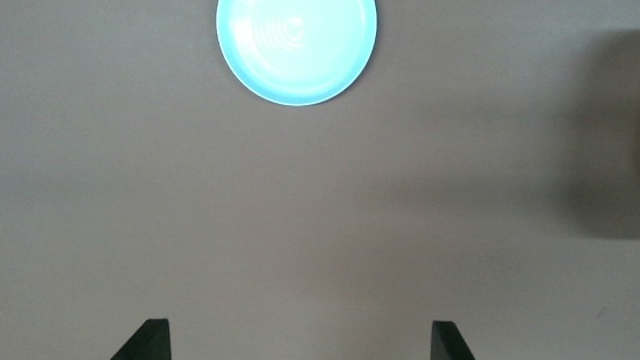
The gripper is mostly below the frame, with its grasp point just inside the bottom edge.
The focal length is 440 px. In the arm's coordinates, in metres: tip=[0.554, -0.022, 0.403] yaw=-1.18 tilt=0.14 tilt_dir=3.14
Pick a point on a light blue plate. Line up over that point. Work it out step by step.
Light blue plate: at (296, 18)
Where the gripper would land: (337, 158)
Error right in the image ≈ -0.045 m
Error up in the image ≈ 0.170 m
Image right, in the arm's axes = (cos(yaw), sin(yaw)) = (cos(-1.18), sin(-1.18)) = (0.381, -0.925)
Image up, in the arm's axes = (-sin(yaw), cos(yaw)) = (0.925, 0.381)
Move = error right × image right + error up × image up = -0.045 × (0.381, -0.925) + 0.170 × (0.925, 0.381) = (0.140, 0.106) m
Goal = tip + move = (0.554, -0.022) + (0.140, 0.106) = (0.694, 0.084) m
Length of the move = √(0.140² + 0.106²) = 0.176 m
Lined up already (within 0.02 m)? 0.176 ≥ 0.02, so no
